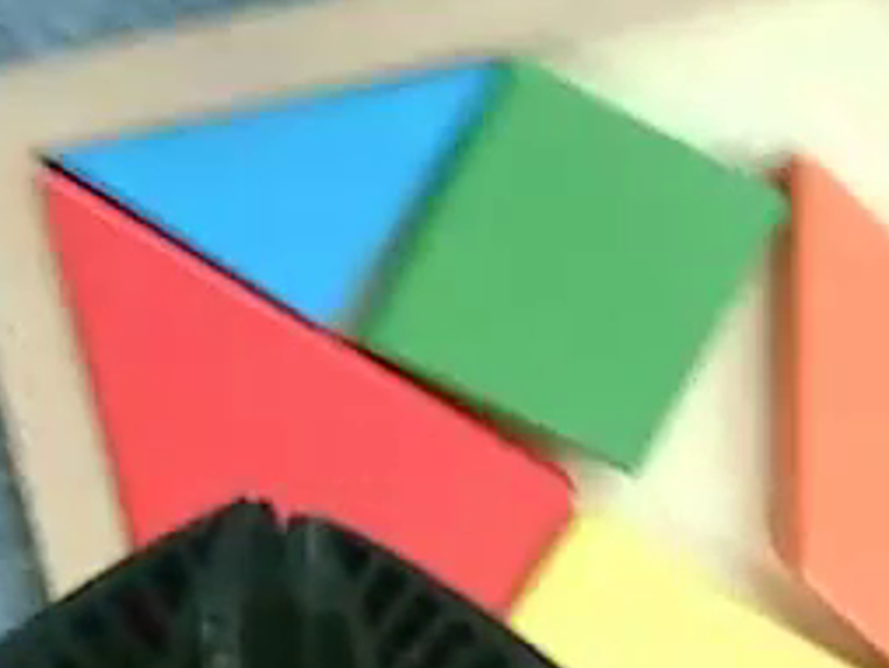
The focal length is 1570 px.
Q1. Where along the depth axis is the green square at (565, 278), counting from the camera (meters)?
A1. ~0.169 meters

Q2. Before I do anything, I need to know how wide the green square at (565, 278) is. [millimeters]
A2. ~33 millimeters

